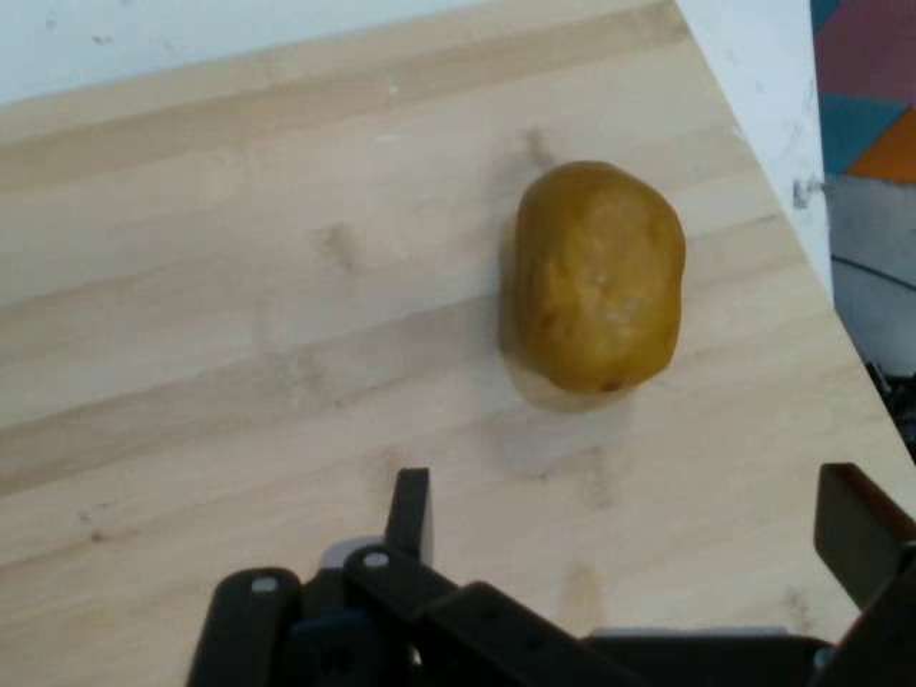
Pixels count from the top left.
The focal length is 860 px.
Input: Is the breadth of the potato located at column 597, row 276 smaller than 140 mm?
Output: Yep.
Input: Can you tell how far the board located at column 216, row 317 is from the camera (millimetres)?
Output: Estimated at 341 mm.
